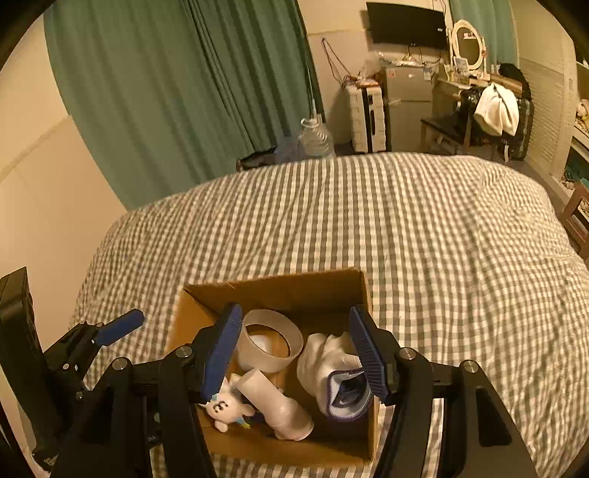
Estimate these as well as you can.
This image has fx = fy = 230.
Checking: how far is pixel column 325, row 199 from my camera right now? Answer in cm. about 44.5 cm
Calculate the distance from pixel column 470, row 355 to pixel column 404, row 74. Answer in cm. about 188.1 cm
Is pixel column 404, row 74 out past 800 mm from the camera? yes
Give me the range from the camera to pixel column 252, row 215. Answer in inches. about 18.9 in
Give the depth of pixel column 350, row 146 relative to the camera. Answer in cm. about 200.1 cm
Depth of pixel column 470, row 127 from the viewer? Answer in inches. about 35.6 in
